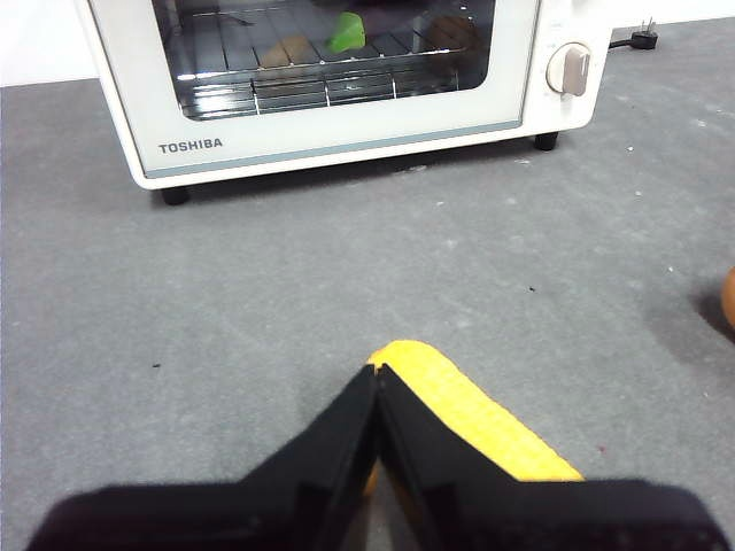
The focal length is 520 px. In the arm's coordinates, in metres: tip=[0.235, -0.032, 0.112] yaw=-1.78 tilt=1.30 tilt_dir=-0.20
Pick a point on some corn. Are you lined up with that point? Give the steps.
Corn: pixel (471, 412)
Spot straight below the gripper: below the picture
Gap right in the picture ≈ 0.031 m
Gap up in the picture ≈ 0.037 m
Picture right, in the arm's axes = (cos(yaw), sin(yaw)) = (cos(-1.78), sin(-1.78)) = (-0.208, -0.978)
Picture up, in the arm's axes = (-sin(yaw), cos(yaw)) = (0.978, -0.208)
Move = gap right × picture right + gap up × picture up = 0.031 × (-0.208, -0.978) + 0.037 × (0.978, -0.208) = (0.030, -0.038) m
New position = tip + move = (0.235, -0.032) + (0.030, -0.038) = (0.265, -0.070) m
Length of the move = √(0.030² + (-0.038)²) = 0.048 m
Lined up (within 0.02 m)? 0.048 ≥ 0.02, so no
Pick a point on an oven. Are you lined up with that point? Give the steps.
Oven: pixel (343, 119)
Spot straight below the gripper: below the picture
Gap right in the picture ≈ -0.027 m
Gap up in the picture ≈ 0.294 m
Picture right, in the arm's axes = (cos(yaw), sin(yaw)) = (cos(-1.78), sin(-1.78)) = (-0.208, -0.978)
Picture up, in the arm's axes = (-sin(yaw), cos(yaw)) = (0.978, -0.208)
Move = gap right × picture right + gap up × picture up = -0.027 × (-0.208, -0.978) + 0.294 × (0.978, -0.208) = (0.293, -0.035) m
New position = tip + move = (0.235, -0.032) + (0.293, -0.035) = (0.528, -0.067) m
Length of the move = √(0.293² + (-0.035)²) = 0.295 m
Lined up (within 0.02 m)? 0.295 ≥ 0.02, so no
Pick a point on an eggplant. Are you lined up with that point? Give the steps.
Eggplant: pixel (346, 32)
Spot straight below the gripper: below the picture
Gap right in the picture ≈ -0.022 m
Gap up in the picture ≈ 0.298 m
Picture right, in the arm's axes = (cos(yaw), sin(yaw)) = (cos(-1.78), sin(-1.78)) = (-0.208, -0.978)
Picture up, in the arm's axes = (-sin(yaw), cos(yaw)) = (0.978, -0.208)
Move = gap right × picture right + gap up × picture up = -0.022 × (-0.208, -0.978) + 0.298 × (0.978, -0.208) = (0.296, -0.040) m
New position = tip + move = (0.235, -0.032) + (0.296, -0.040) = (0.531, -0.072) m
Length of the move = √(0.296² + (-0.040)²) = 0.299 m
Lined up (within 0.02 m)? 0.299 ≥ 0.02, so no
